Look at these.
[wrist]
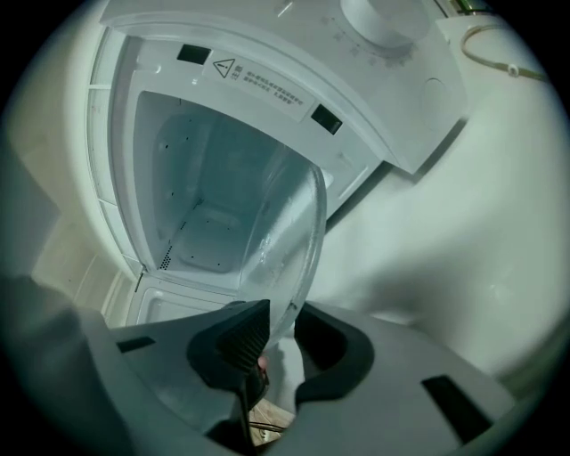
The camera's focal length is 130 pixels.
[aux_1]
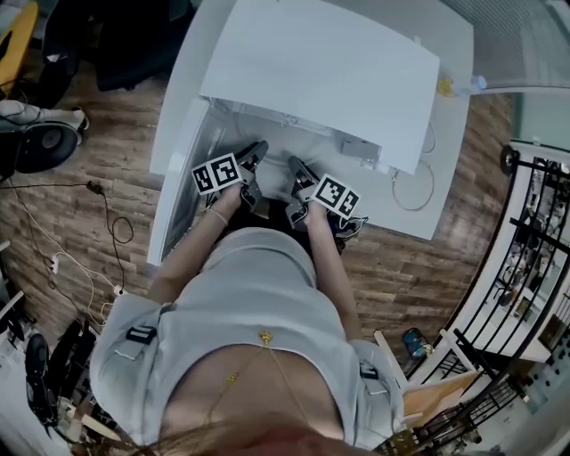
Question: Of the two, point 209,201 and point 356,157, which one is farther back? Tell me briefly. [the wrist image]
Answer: Point 209,201.

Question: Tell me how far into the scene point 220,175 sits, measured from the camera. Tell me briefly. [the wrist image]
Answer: About 32.0 cm from the camera.

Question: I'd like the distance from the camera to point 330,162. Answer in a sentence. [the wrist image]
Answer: The depth is 10.4 cm.

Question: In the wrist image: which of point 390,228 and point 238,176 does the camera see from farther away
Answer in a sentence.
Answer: Point 238,176 sits farther back.

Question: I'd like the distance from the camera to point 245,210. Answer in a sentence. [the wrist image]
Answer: I'd estimate 40.9 cm.

